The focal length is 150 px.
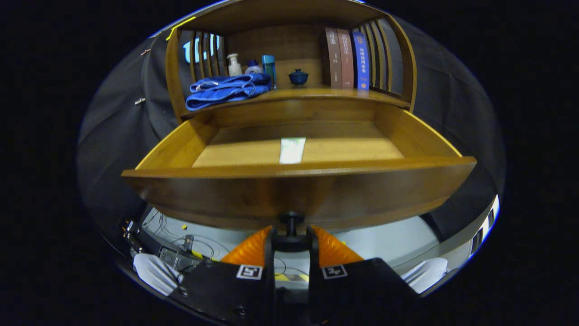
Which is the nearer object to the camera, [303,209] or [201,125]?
[303,209]

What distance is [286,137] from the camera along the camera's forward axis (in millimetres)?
344

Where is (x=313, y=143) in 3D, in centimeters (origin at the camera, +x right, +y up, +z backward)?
(4.5, 6.3, -31.7)

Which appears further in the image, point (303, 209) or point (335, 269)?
point (303, 209)

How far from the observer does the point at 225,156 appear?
304 millimetres

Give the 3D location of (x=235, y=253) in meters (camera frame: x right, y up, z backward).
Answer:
(-0.041, -0.069, -0.084)

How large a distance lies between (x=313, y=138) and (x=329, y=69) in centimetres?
28.2

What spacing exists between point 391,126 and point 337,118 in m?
0.155

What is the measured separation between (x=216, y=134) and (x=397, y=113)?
48.9 cm

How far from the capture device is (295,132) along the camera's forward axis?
360 millimetres

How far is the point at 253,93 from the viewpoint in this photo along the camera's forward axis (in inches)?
10.26

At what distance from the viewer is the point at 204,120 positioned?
32.5 centimetres

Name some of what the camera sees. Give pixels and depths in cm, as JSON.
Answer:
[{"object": "shelf", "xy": [294, 94], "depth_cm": 26.3}, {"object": "drawer", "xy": [298, 190], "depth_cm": 10.9}]

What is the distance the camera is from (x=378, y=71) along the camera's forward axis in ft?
1.006

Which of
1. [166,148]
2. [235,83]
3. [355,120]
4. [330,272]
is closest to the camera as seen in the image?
[330,272]

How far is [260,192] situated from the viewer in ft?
0.368

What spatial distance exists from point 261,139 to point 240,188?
261 millimetres

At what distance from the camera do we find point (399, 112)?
0.799 feet
